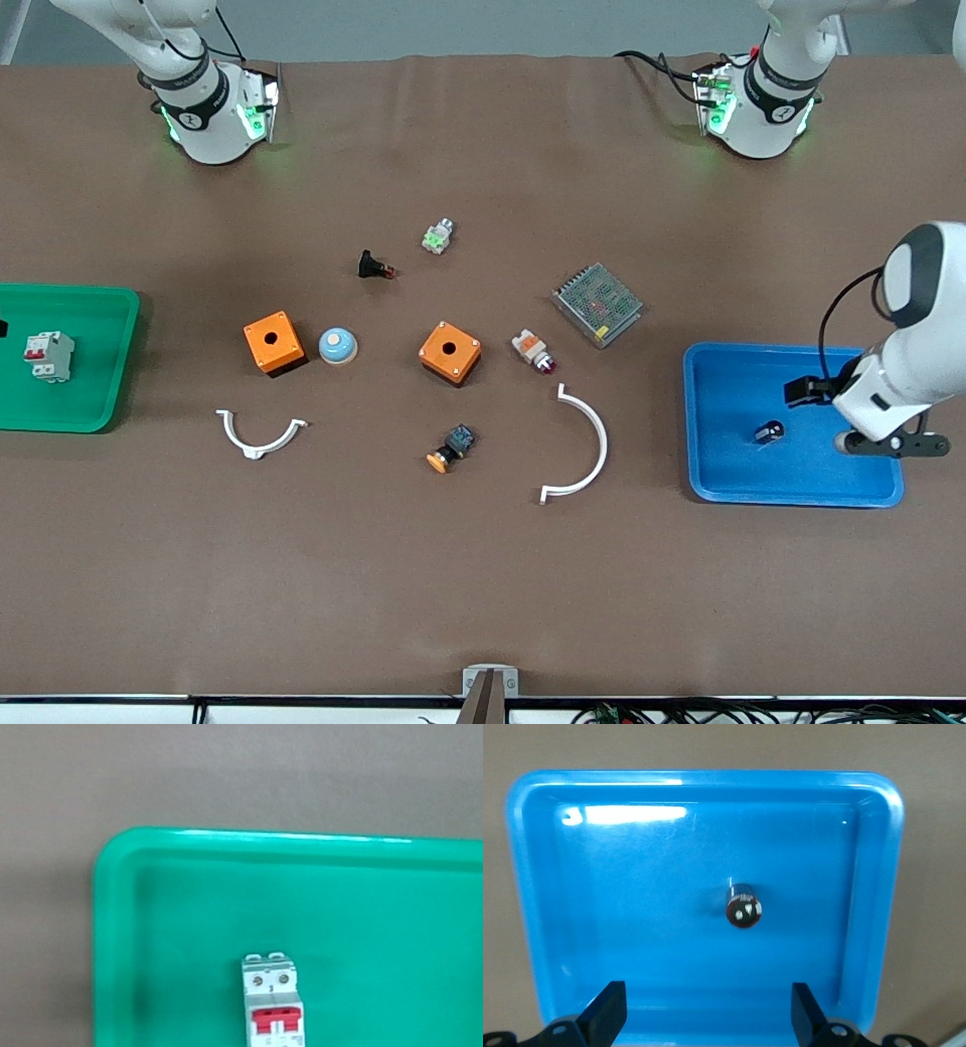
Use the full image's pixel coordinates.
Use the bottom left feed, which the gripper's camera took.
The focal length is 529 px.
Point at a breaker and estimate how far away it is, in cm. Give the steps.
Position in the image: (273, 1034)
Edge pixels: (246, 1015), (303, 1011)
Size in the image = sqrt((303 - 246)**2 + (1015 - 1011)**2) = 57 px
True size ~ 3.6 cm
Distance = focal length * true size / size in the image = 529 * 3.6 / 57 = 33.4 cm
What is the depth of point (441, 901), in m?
0.385
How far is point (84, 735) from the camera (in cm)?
37.0
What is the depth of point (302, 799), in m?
0.374
